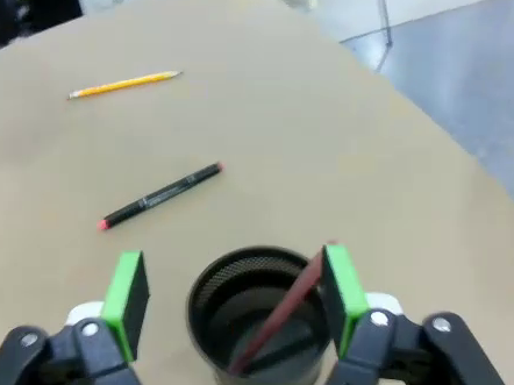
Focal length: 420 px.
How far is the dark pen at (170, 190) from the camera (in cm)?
41.4
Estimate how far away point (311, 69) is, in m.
0.534
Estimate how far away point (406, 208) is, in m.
0.368
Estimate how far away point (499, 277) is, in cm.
30.2
